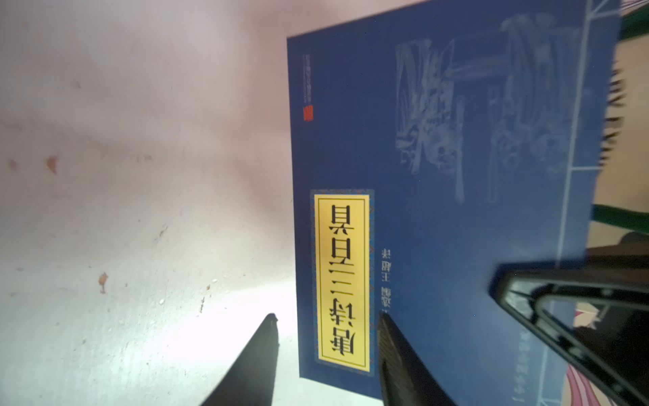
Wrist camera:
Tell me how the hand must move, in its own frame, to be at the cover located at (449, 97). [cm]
5.5 to the right / 8.0 up / 4.5 forward

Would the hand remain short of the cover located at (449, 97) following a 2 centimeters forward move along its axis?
Yes

